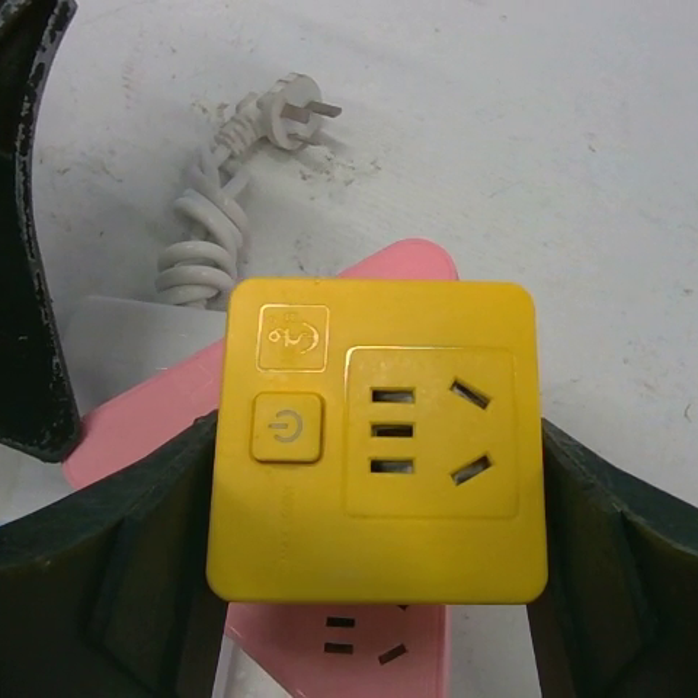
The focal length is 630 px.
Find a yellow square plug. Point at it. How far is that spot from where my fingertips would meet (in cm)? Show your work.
Where the fingertips would meet: pixel (376, 425), depth ≈ 14.9 cm
Yellow square plug: pixel (378, 500), depth ≈ 10.6 cm
Ahead = object depth − fingertip depth = 10.6 − 14.9 = -4.3 cm
Right of the fingertips ≈ 0.1 cm
Down from the fingertips ≈ 0.8 cm
Distance = √(ahead² + right² + down²) = √((-4.3)² + 0.1² + 0.8²) = 4.4 cm
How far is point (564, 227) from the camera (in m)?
0.299
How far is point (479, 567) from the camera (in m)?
0.104
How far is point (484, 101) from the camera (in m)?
0.321
